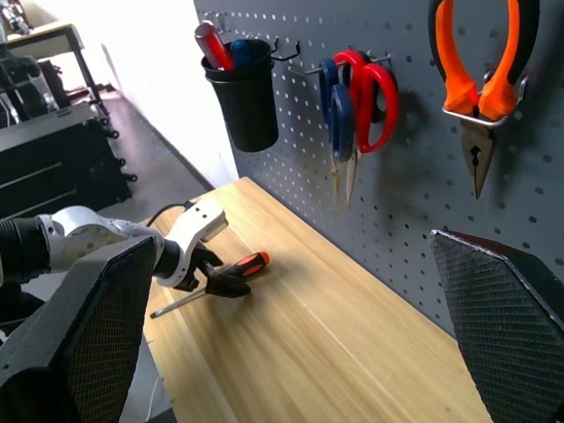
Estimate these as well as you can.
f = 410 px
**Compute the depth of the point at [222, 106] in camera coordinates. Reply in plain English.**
It's roughly 18.3 inches from the lens.

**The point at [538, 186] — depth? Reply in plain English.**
It's roughly 10.6 inches from the lens.

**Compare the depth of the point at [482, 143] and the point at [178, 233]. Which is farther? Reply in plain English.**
The point at [178, 233] is more distant.

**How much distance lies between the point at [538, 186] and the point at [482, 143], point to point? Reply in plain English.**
Estimated: 1.8 inches.

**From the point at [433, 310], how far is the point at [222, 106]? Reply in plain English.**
12.9 inches

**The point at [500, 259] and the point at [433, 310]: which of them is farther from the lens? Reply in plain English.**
That's the point at [433, 310].

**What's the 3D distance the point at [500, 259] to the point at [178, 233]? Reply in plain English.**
Looks like 17.8 inches.

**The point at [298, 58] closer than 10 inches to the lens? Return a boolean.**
false

